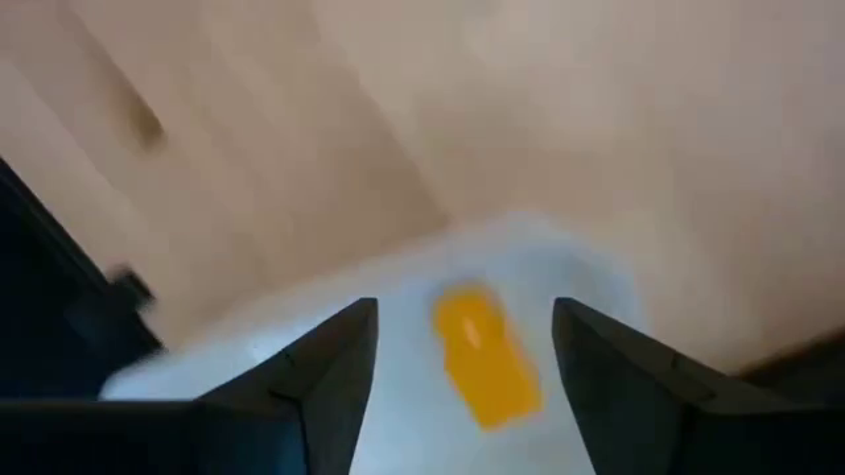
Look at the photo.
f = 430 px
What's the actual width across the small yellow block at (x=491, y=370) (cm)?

3.8 cm

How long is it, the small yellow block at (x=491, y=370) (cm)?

7.1 cm

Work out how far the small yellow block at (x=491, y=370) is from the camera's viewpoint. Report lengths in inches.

8.2 in

